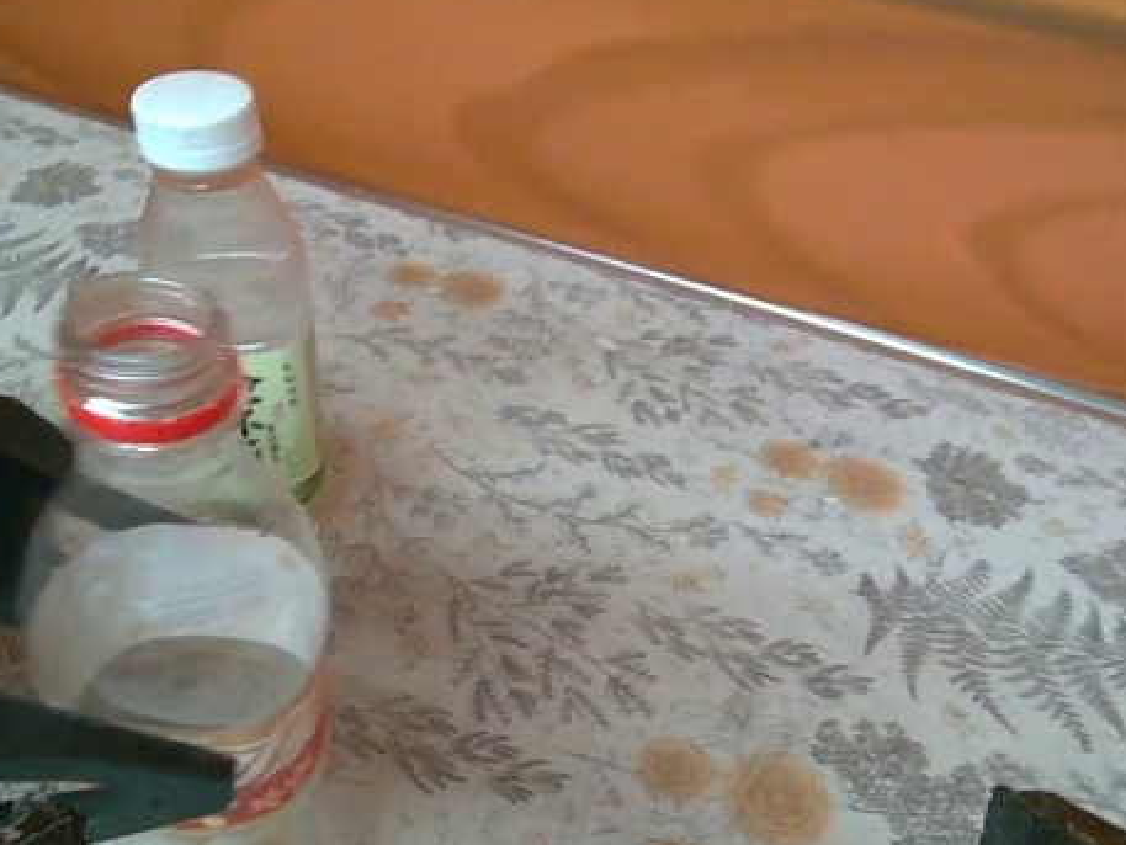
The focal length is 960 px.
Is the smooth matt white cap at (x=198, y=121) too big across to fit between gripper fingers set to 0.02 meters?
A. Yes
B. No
A
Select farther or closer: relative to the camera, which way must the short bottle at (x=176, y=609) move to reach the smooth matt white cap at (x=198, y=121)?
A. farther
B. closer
A
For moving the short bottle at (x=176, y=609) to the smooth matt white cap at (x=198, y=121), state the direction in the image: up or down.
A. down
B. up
B
